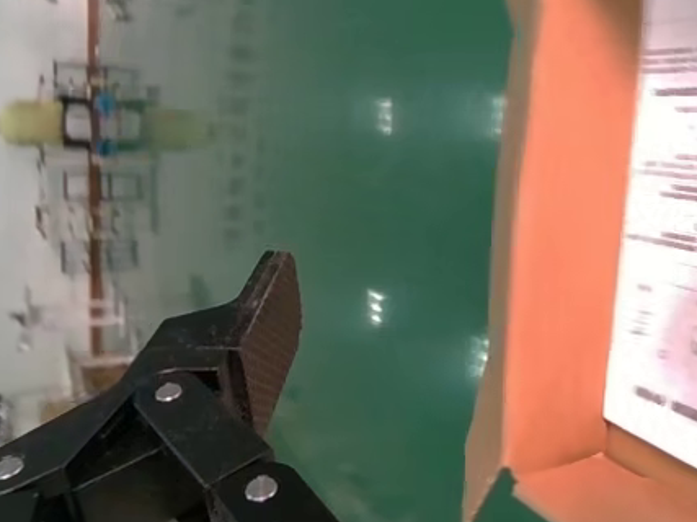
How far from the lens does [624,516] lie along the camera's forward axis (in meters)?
0.272

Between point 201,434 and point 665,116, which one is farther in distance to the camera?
point 665,116

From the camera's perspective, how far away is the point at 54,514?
0.325ft

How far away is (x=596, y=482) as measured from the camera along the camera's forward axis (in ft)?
0.974

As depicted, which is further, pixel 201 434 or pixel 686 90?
pixel 686 90

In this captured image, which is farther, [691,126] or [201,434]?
[691,126]

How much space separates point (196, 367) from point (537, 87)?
0.656 ft

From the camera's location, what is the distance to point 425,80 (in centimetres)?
46.2

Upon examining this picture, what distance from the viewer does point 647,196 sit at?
288 mm

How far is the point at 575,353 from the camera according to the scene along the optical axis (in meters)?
0.302

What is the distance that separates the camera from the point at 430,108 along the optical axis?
46.1 cm

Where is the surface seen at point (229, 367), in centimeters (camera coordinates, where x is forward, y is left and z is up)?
(12.6, 1.9, -1.8)

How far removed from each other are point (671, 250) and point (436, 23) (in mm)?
238

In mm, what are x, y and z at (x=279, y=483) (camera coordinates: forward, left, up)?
(91, 8, -27)

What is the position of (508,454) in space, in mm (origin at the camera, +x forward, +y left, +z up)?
(302, -69, -83)

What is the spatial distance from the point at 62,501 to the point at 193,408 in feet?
0.062

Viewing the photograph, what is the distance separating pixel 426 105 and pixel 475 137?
0.215ft

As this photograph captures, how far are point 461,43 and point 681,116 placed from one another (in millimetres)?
181

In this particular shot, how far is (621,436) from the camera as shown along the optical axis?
311 millimetres

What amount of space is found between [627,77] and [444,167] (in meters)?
0.176

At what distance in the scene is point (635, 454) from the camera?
0.303 meters
